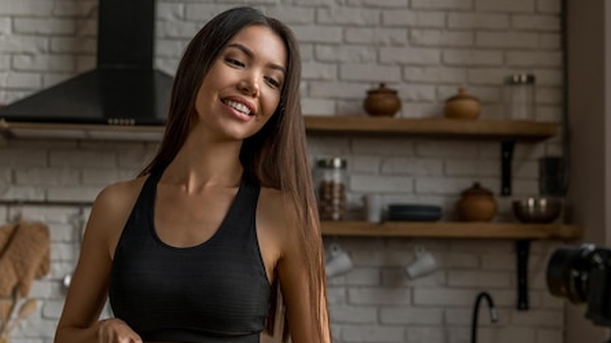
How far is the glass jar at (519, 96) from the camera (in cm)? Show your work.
Edges: (519, 72), (519, 120)
Actual span ~ 20.6 cm
Apparent span = 120 - 72 = 48 px
Focal length ~ 1090 px
Distance = focal length * actual span / apparent span = 1090 * 20.6 / 48 = 467.8 cm
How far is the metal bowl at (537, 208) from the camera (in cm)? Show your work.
Edges: (512, 209), (562, 209)
Actual span ~ 21.6 cm
Apparent span = 562 - 512 = 50 px
Distance = focal length * actual span / apparent span = 1090 * 21.6 / 50 = 470.9 cm
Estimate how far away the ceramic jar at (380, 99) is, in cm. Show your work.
Edges: (363, 102), (401, 102)
Actual span ~ 16.1 cm
Apparent span = 401 - 363 = 38 px
Distance = focal length * actual span / apparent span = 1090 * 16.1 / 38 = 461.8 cm
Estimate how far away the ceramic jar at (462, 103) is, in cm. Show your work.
Edges: (444, 106), (481, 106)
Actual span ~ 15.7 cm
Apparent span = 481 - 444 = 37 px
Distance = focal length * actual span / apparent span = 1090 * 15.7 / 37 = 462.5 cm
